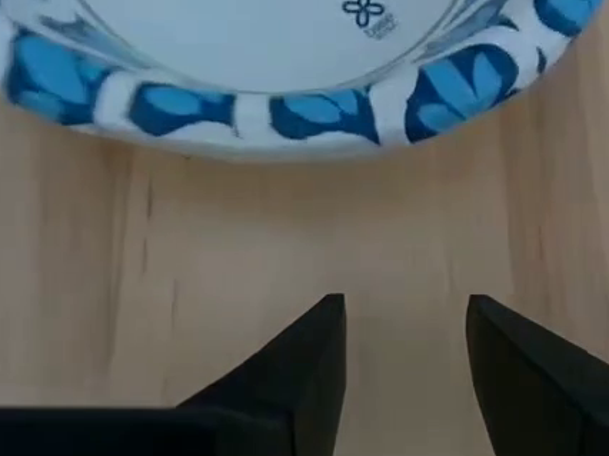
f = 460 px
If the end effector wanted to touch the bowl seen at (233, 66), how should it shift along each of its own axes?
Answer: 4.7cm to the left; 5.4cm up; 4.4cm forward.
